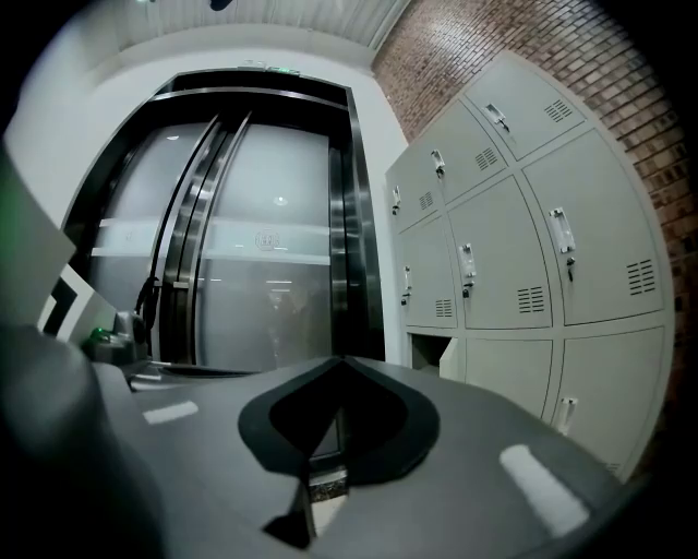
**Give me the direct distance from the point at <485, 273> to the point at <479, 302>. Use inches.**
3.6 in

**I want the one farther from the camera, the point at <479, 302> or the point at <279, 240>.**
The point at <279, 240>

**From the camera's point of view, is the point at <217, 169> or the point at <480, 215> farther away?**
The point at <217, 169>

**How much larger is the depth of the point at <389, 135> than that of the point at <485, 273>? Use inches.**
29.0 in

